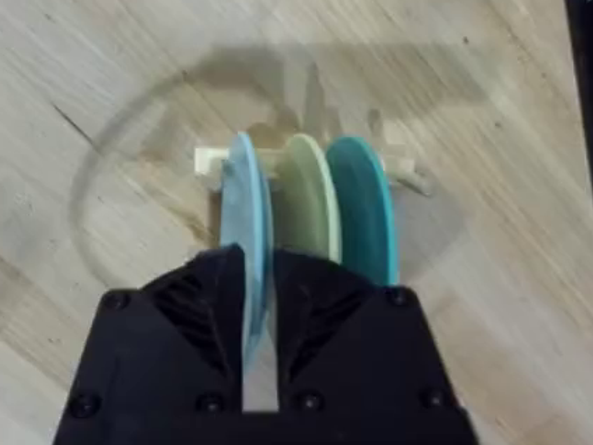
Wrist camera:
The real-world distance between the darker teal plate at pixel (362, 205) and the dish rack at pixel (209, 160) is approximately 97 mm.
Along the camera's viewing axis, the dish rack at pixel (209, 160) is 279 mm out.
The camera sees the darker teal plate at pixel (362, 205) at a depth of 228 mm.
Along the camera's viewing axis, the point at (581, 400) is 379 mm out.
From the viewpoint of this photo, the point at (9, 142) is 279 mm away.
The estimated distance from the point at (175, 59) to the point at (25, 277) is 160 mm.
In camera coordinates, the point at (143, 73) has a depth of 280 mm.
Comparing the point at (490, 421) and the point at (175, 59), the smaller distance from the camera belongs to the point at (175, 59).
